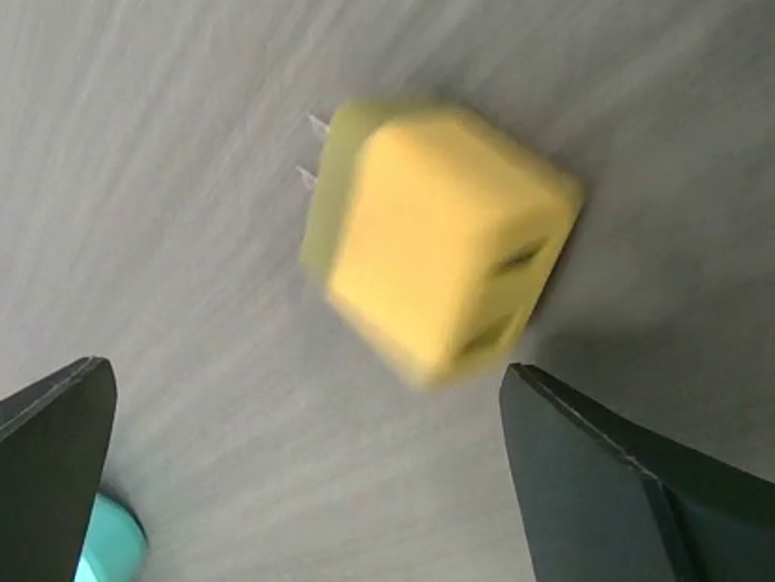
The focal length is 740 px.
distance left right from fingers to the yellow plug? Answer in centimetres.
2.4 centimeters right.
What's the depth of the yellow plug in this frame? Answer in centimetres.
12.4 centimeters.
